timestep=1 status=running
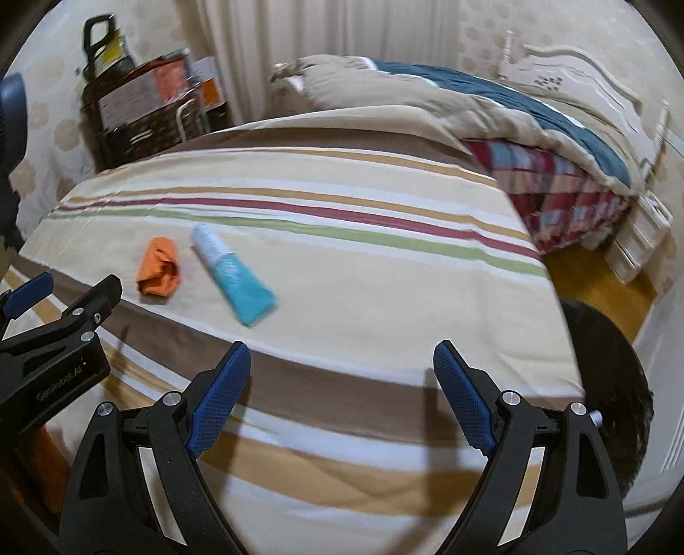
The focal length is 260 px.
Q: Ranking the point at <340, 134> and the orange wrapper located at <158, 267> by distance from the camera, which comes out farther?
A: The point at <340, 134>.
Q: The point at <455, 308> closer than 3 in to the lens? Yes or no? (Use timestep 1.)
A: No.
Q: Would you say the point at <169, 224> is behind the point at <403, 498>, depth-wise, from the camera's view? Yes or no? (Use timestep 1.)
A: Yes.
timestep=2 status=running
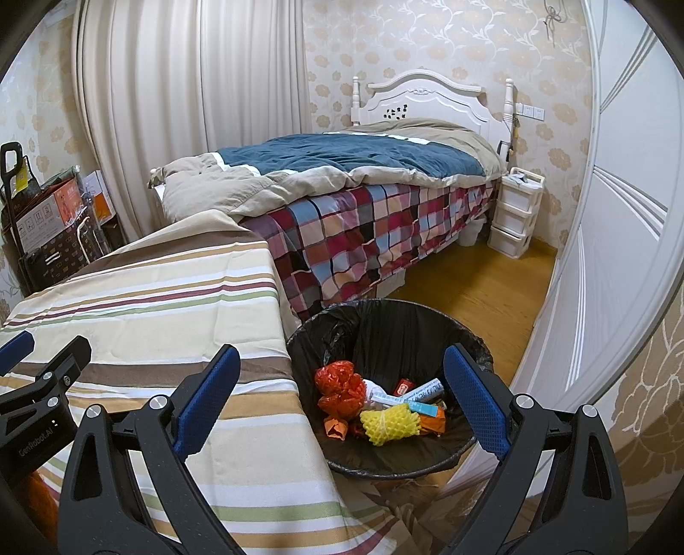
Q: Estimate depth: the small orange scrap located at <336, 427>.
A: About 11.9 in.
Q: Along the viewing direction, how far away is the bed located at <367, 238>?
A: About 31.8 in.
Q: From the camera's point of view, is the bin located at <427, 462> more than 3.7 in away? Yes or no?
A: Yes.
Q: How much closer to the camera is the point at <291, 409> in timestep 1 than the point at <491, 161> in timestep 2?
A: 48.6 in.
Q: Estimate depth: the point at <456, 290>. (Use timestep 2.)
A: About 51.6 in.
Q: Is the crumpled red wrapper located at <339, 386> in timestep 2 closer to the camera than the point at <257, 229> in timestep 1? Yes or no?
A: No.
